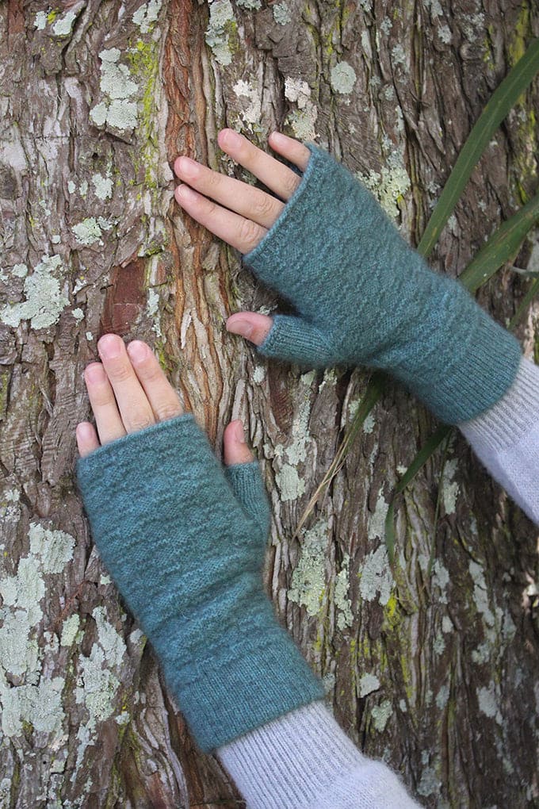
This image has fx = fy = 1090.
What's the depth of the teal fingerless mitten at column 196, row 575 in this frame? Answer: Its depth is about 0.623 m.
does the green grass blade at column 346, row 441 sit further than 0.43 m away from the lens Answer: yes
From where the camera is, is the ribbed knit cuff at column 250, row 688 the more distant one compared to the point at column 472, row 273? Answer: no
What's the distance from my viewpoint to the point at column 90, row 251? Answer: Maybe 0.637 m.
